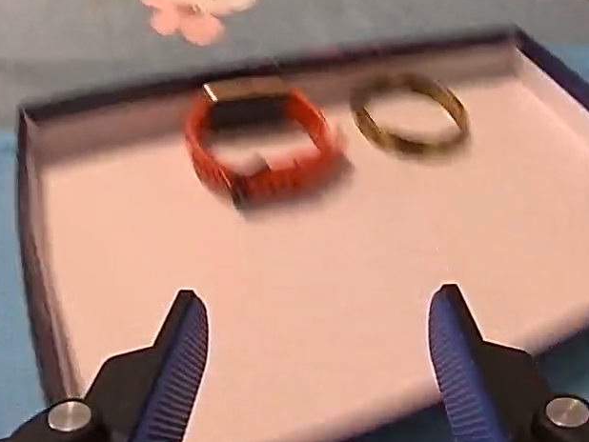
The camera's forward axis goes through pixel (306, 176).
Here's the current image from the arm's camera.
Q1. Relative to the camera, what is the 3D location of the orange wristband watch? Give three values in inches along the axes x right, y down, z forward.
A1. (-1.0, -1.0, 11.3)

